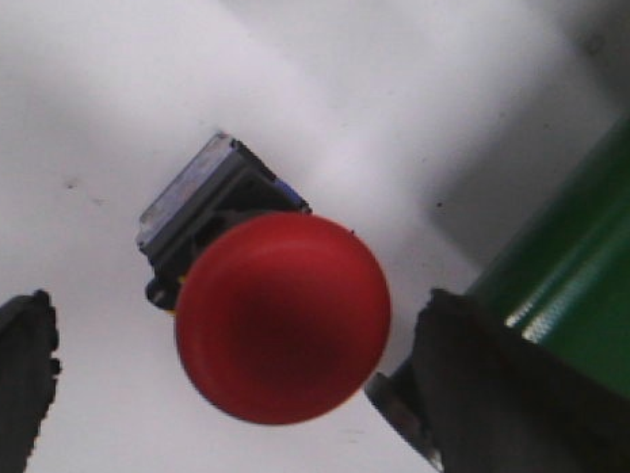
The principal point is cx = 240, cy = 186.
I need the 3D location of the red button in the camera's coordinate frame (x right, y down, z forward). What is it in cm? (0.7, 2.1, 11.3)
